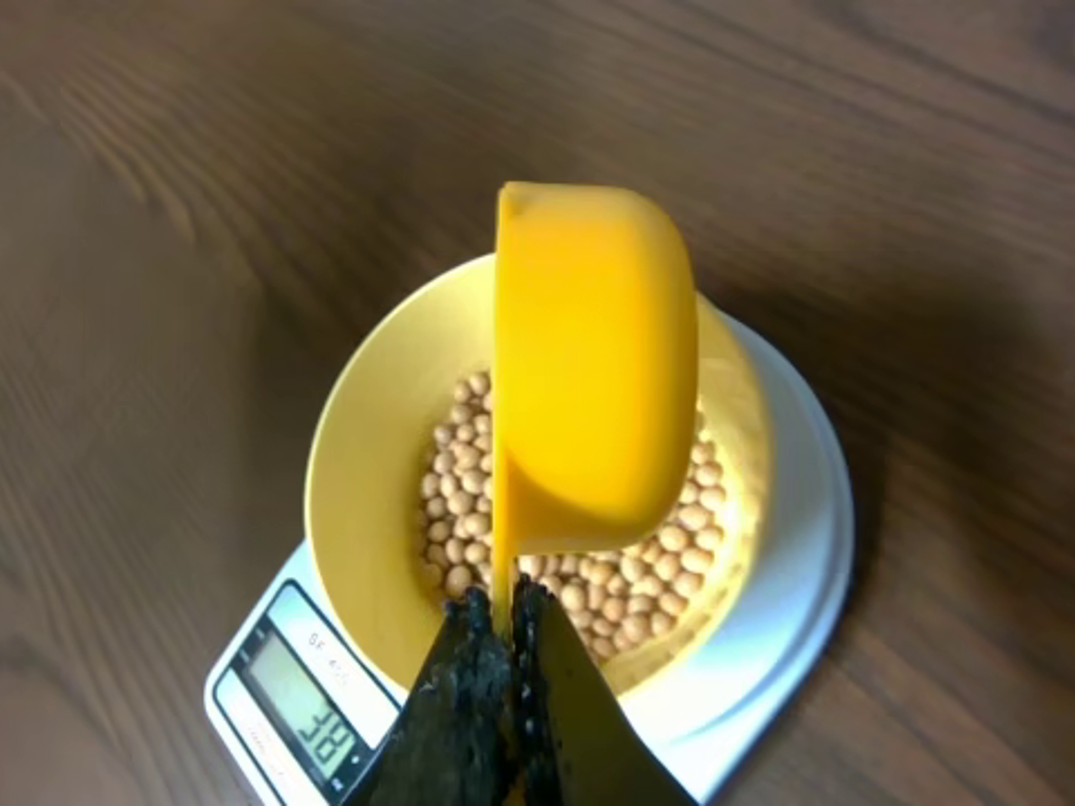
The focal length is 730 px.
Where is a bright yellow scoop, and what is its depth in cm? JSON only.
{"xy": [596, 350], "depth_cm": 10.0}
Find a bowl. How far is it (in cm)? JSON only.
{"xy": [428, 345], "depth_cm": 21.4}
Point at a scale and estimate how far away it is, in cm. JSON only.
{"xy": [303, 704], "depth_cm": 24.9}
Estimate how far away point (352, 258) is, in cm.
34.2
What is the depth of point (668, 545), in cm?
18.9
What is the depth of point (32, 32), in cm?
57.6
